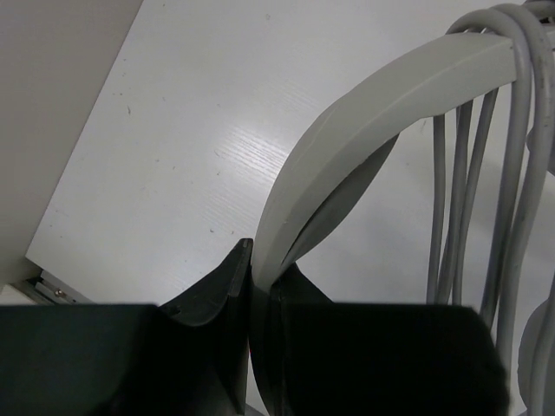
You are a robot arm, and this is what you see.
Between the spot at (460,398) and the spot at (277,84), the greater distance from the camera belongs to the spot at (277,84).
In this image, the depth of the spot at (212,117) is roughly 0.40 m.
Taking depth into account, the spot at (149,293) and the spot at (212,117) are 0.23 m apart.
The spot at (39,170) has a depth from the camera of 0.40 m.
The spot at (489,40) is at a depth of 0.07 m.
The image puts the spot at (230,391) at a depth of 0.07 m.
Taking depth into account, the spot at (489,40) and the spot at (460,398) are 0.08 m apart.
From the viewpoint of this photo, the spot at (149,293) is 0.42 m away.
